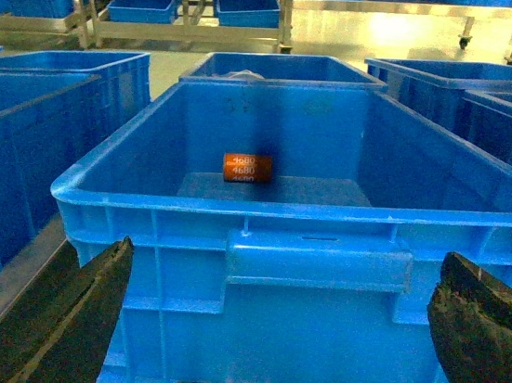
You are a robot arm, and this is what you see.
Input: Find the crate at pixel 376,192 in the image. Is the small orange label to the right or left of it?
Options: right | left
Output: left
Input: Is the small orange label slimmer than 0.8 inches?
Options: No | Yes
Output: No
